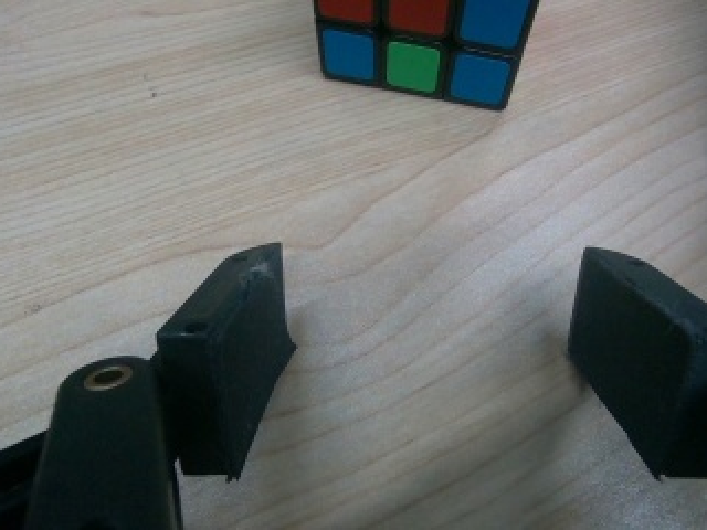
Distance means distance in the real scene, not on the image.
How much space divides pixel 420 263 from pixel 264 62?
84 mm

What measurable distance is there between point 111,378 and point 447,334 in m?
0.065

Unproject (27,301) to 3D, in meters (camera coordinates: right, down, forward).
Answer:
(-0.074, 0.008, 0.114)

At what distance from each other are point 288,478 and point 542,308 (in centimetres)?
6.5

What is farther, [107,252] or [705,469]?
[107,252]

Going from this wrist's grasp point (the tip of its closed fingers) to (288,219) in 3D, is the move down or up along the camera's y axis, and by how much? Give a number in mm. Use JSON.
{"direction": "up", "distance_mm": 18}

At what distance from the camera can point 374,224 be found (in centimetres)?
11.9

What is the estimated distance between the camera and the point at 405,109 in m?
0.137

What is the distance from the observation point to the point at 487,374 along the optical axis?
0.099 m

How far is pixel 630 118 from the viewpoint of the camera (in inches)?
5.19

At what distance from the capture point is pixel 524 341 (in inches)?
4.03

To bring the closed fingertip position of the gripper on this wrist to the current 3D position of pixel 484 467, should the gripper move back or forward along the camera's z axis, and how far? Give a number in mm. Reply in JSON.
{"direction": "back", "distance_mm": 21}

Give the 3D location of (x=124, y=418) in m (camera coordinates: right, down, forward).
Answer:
(-0.027, 0.018, 0.058)

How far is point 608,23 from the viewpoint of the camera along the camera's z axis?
152 millimetres

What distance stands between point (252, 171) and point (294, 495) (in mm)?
80

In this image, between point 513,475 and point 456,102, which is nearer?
point 513,475

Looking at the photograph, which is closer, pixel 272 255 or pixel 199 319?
pixel 199 319

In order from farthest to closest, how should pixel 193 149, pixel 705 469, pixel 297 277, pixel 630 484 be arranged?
pixel 193 149, pixel 297 277, pixel 630 484, pixel 705 469

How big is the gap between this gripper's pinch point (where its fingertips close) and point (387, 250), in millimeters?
14

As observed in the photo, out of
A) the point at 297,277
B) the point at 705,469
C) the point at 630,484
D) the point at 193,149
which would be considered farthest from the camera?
the point at 193,149

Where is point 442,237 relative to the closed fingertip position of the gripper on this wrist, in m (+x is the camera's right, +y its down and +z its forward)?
(0.004, -0.013, 0.005)

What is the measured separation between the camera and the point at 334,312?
0.108 m

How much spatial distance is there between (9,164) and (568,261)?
0.485 ft

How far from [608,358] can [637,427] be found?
1.2 centimetres

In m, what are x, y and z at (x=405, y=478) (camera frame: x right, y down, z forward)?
(0.010, 0.041, 0.091)

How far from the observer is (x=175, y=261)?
11.7cm

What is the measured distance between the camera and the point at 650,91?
13.6 centimetres
